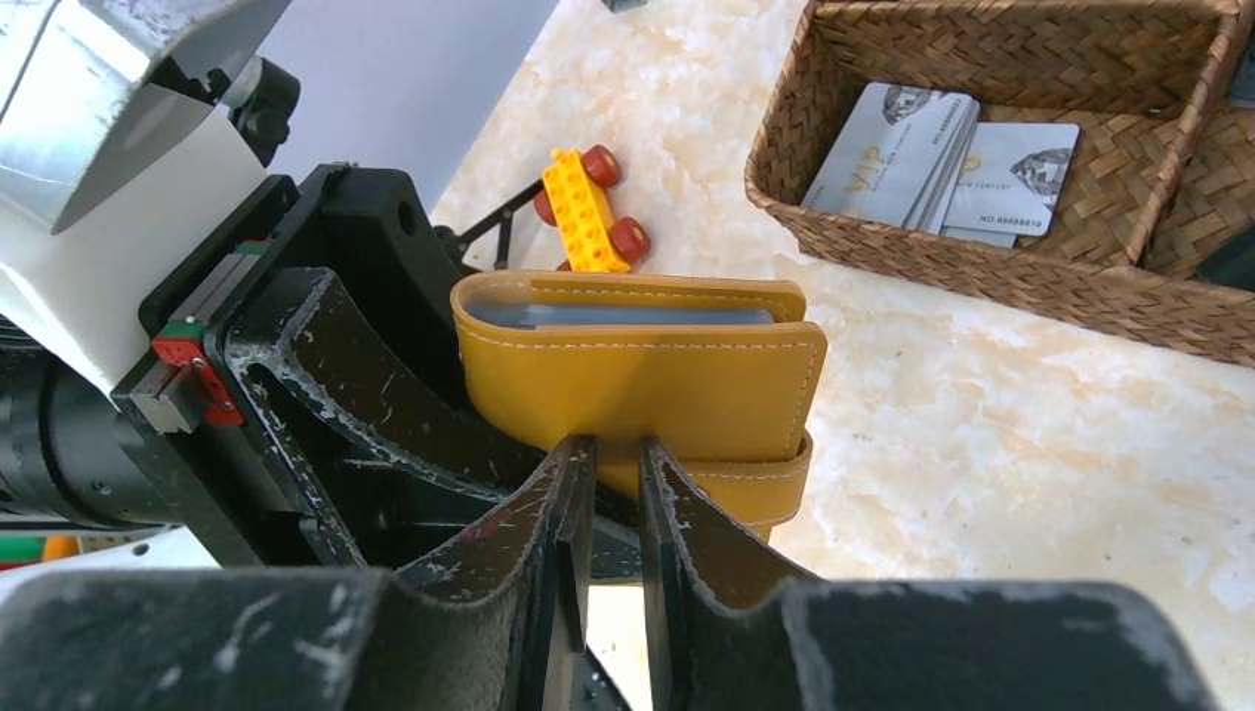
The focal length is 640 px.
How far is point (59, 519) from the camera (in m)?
0.144
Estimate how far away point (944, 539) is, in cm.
28.7
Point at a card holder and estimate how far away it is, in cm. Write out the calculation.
Location: (699, 384)
Endpoints: (469, 393), (807, 411)
Size in pixels = √((807 − 469)² + (411 − 393)²) = 338 px
Actual size ≈ 7.2 cm
Depth = focal length × actual size ÷ size in pixels = 640 × 7.2 ÷ 338 = 13.6 cm
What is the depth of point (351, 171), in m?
0.138
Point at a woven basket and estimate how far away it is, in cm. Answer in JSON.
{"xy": [1109, 65], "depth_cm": 25.0}
